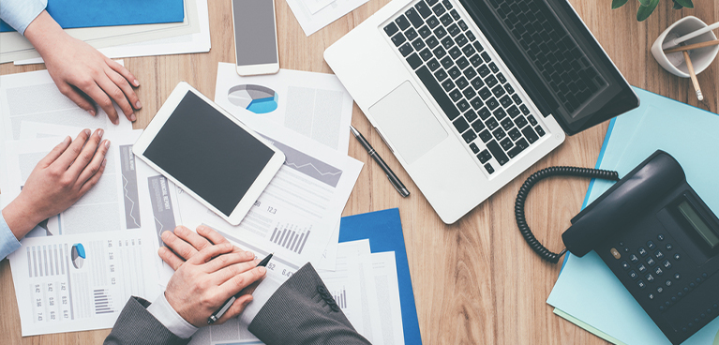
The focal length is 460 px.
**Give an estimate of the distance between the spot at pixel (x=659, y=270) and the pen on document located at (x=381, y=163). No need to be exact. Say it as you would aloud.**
Seventeen inches.

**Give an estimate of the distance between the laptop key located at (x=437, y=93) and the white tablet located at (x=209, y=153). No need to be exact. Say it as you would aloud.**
Fourteen inches.

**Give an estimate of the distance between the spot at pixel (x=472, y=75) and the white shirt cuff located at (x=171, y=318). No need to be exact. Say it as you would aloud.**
Twenty-three inches.

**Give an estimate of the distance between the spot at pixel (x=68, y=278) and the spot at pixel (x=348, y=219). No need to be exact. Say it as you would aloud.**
Eighteen inches.

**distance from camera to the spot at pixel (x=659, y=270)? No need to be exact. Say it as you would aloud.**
Twenty-six inches.

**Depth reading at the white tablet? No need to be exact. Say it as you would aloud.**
Twenty-eight inches.

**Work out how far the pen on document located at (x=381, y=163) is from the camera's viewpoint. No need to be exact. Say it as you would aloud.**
Twenty-eight inches.

